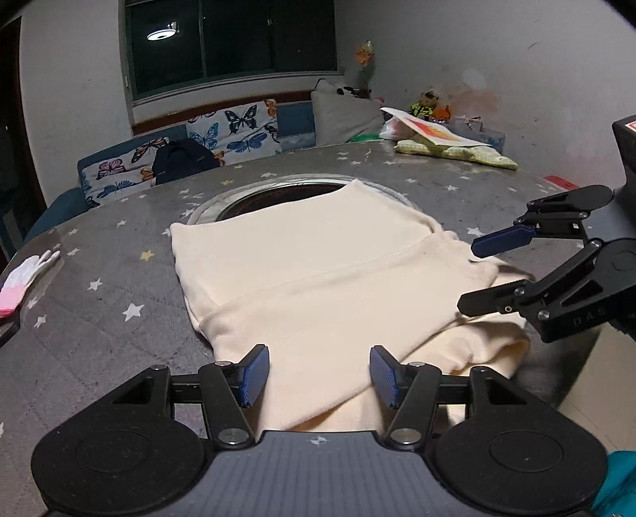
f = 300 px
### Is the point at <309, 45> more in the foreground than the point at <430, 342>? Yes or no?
No.

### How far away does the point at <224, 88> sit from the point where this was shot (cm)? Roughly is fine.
About 198 centimeters.

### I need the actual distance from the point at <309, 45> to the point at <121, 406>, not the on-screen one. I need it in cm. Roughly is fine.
About 318 centimeters.

